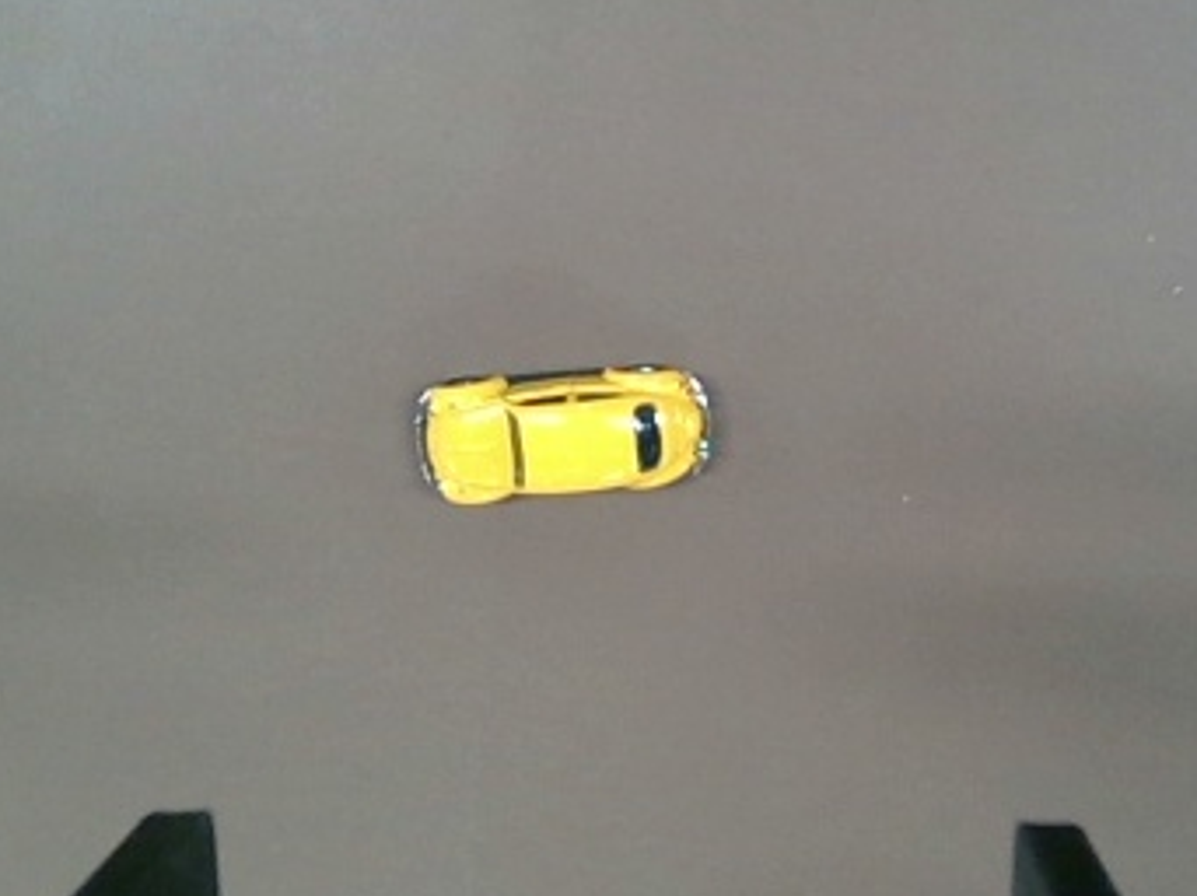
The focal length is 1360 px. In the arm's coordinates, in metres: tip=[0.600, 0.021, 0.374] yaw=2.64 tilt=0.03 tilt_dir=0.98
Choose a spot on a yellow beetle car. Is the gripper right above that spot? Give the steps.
Yellow beetle car: pixel (624, 425)
Spot straight below the gripper: (681, 378)
Offset right in the image ~ -0.020 m
Offset up in the image ~ -0.013 m
Image right, in the arm's axes = (cos(yaw), sin(yaw)) = (cos(2.64), sin(2.64)) = (-0.877, 0.481)
Image up, in the arm's axes = (-sin(yaw), cos(yaw)) = (-0.481, -0.877)
Move = offset right * image right + offset up * image up = -0.020 * (-0.877, 0.481) + (-0.013) * (-0.481, -0.877) = (0.024, 0.002) m
Goal = tip + move = (0.600, 0.021) + (0.024, 0.002) = (0.624, 0.023) m
Length of the move = sqrt(0.024**2 + 0.002**2) = 0.024 m
Lined up (within 0.02 m)? 0.024 >= 0.02, so no
